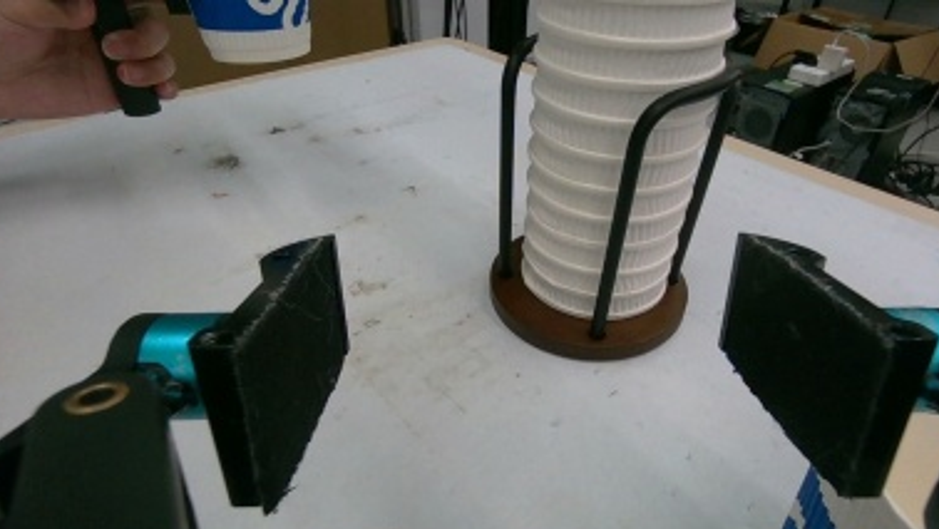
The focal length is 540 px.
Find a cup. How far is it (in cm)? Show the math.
Pixel: (252, 31)
Edge pixels: (199, 32), (309, 32)
Size in the image = 309 - 199 = 110 px
True size ≈ 5.7 cm
Distance from the camera = focal length * true size / size in the image = 540 * 5.7 / 110 = 28.0 cm
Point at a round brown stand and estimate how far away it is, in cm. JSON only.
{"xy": [555, 331], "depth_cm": 26.4}
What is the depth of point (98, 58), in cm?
34.8
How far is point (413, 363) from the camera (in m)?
0.262
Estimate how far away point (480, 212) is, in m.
0.371
